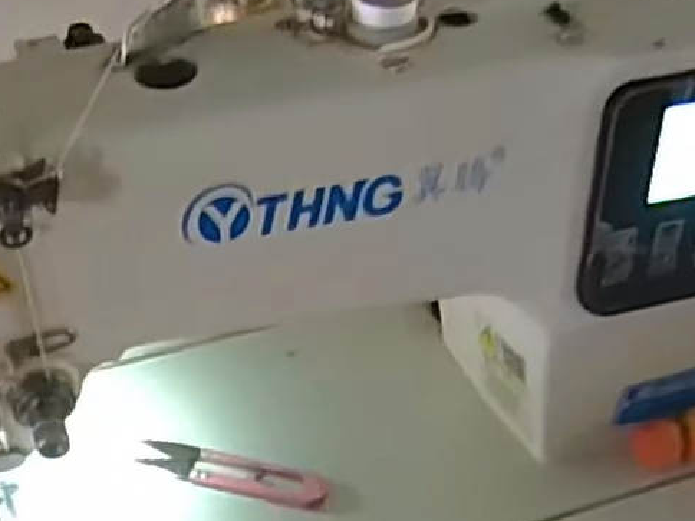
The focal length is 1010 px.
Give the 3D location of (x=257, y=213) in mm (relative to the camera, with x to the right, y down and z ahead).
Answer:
(-34, -16, 368)

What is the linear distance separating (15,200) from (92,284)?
2.21 inches

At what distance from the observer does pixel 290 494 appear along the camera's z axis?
492 millimetres

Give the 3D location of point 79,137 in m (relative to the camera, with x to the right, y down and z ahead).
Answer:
(-0.090, -0.040, 0.333)

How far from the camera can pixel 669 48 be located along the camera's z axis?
1.289 ft

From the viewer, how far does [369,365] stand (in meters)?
0.57

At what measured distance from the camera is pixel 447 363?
56.8cm

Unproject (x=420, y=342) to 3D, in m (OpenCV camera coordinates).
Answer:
(0.038, 0.048, 0.580)

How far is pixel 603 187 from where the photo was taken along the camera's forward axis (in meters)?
0.41

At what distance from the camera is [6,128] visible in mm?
338

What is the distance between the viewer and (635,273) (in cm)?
43.4

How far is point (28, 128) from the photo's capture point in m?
0.34

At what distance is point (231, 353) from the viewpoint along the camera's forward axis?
577mm

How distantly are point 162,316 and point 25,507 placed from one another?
161 mm

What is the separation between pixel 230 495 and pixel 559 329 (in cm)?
17.8
